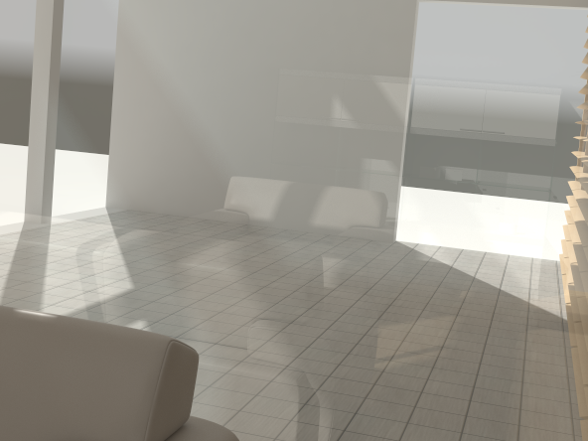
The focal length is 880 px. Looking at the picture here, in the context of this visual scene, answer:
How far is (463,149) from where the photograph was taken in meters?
2.67

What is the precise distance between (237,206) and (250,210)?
0.05 metres

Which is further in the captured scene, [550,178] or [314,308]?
[314,308]

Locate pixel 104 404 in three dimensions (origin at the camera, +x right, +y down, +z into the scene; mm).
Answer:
(-449, 436, 2092)

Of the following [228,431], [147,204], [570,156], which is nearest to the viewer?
[228,431]

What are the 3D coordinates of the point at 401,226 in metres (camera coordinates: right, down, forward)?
(0.33, 0.02, 2.74)

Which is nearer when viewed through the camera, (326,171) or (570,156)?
(570,156)

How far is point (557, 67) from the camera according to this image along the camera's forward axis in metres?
2.57

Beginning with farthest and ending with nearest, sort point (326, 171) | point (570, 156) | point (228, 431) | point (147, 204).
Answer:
point (147, 204) > point (326, 171) > point (570, 156) > point (228, 431)

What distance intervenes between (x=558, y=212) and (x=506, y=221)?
0.50 ft

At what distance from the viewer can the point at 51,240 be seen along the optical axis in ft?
10.1

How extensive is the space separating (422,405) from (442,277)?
411 mm

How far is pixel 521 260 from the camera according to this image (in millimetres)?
2656

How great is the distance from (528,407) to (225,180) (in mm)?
1178

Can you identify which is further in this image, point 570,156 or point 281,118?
point 281,118

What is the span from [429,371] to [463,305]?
24 cm

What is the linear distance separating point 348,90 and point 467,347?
0.87 meters

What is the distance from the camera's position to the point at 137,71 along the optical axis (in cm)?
293

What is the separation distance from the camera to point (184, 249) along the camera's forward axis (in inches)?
116

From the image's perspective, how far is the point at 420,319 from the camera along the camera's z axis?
2756 millimetres

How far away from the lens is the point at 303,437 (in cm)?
290

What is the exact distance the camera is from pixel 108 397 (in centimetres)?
210

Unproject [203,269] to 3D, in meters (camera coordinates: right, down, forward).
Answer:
(-0.30, 0.16, 2.94)
